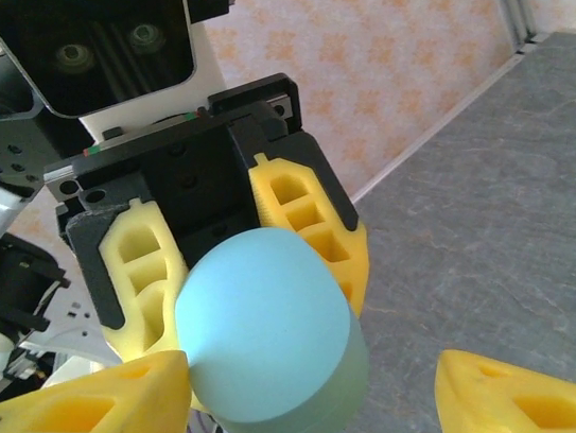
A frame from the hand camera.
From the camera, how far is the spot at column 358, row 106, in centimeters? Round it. 77 cm.
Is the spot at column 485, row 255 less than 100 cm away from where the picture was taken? Yes.
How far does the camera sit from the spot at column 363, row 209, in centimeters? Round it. 74 cm.
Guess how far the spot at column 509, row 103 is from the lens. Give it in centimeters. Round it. 68 cm.
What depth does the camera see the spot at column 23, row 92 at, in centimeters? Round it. 22 cm.
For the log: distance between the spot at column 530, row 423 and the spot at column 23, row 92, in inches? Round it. 10 in.
